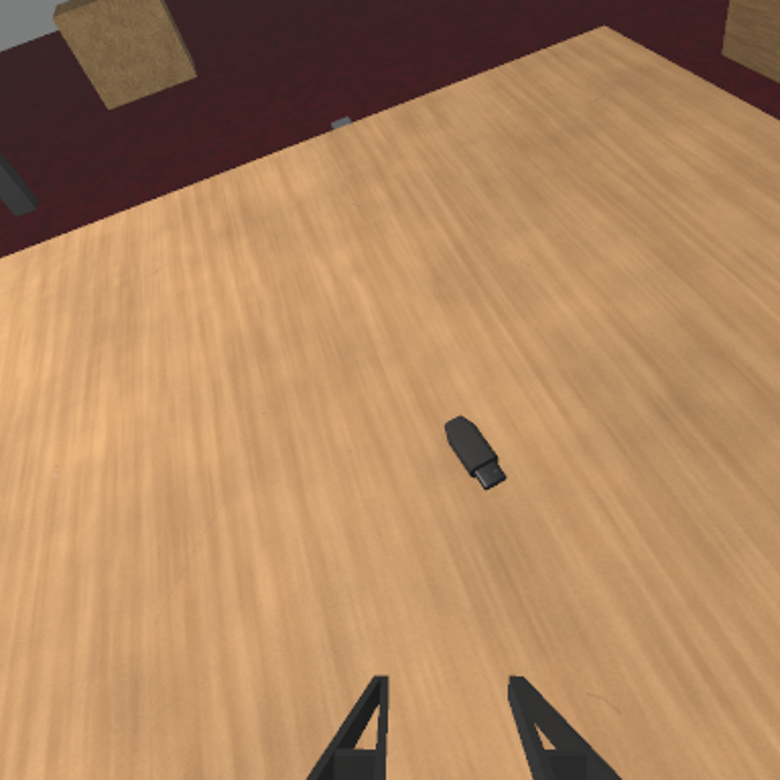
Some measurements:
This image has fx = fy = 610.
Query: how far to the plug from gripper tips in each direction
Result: 1.4 cm right, 3.7 cm up, 7.5 cm forward
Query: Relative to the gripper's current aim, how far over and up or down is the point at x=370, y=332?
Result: 2.3 cm left, 8.0 cm up
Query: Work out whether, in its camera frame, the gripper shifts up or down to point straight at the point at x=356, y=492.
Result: up
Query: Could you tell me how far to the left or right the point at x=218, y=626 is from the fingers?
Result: 6.5 cm left
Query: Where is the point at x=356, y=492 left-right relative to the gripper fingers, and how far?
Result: 2.5 cm left
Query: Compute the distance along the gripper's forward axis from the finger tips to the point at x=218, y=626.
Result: 6.4 cm
